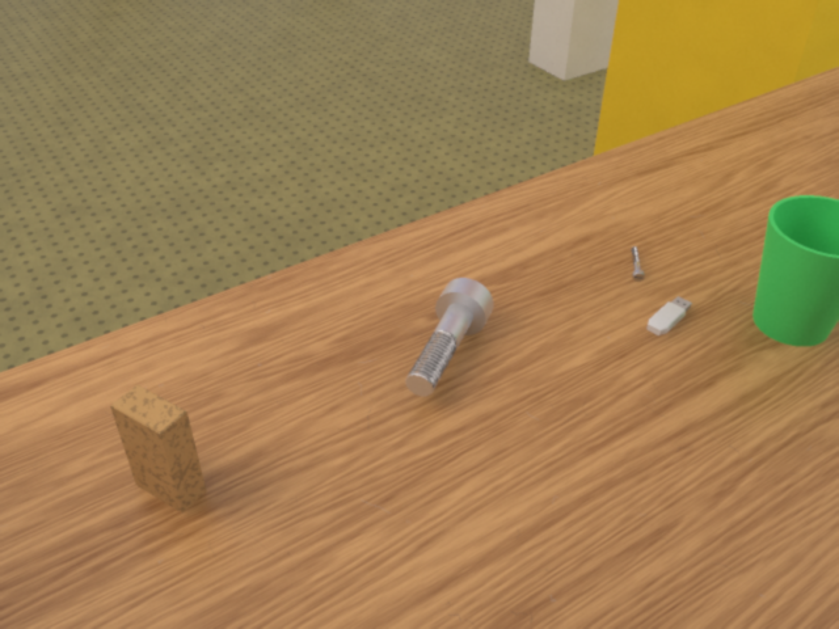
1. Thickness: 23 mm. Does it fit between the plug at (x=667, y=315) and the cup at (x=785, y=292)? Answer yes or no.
yes
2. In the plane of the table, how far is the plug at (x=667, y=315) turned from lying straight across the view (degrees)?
47
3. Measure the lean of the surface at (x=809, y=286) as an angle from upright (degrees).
8
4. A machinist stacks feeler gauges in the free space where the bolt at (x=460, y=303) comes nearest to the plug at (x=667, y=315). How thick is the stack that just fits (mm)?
114
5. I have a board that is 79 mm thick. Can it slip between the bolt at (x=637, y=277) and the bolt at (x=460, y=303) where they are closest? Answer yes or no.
yes
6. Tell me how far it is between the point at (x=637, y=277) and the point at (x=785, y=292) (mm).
115
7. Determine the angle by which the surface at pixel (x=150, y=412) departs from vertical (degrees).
90
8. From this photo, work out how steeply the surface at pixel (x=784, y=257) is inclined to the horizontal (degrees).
82
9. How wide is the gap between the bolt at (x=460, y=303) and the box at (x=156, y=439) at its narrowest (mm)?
139
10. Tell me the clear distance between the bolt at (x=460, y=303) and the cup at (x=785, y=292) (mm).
191
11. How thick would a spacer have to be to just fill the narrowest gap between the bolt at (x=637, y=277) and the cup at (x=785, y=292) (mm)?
82
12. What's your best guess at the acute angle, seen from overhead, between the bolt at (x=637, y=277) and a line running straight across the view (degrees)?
84
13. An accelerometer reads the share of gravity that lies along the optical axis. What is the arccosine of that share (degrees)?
50
